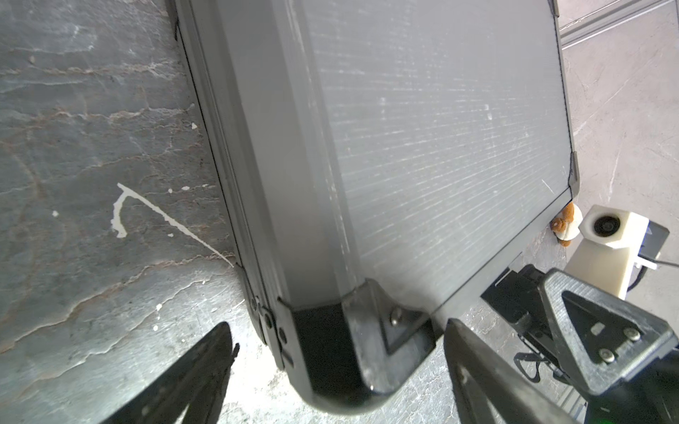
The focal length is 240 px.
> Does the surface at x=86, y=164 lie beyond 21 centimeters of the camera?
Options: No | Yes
No
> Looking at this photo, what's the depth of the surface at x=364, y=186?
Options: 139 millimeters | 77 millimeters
77 millimeters
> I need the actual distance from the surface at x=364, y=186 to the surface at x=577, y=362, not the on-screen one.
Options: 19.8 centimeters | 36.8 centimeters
19.8 centimeters
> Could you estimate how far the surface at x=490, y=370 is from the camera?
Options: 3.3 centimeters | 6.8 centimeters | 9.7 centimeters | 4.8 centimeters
6.8 centimeters
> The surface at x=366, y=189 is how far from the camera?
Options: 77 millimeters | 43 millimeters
77 millimeters
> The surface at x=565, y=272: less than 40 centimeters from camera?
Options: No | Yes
Yes
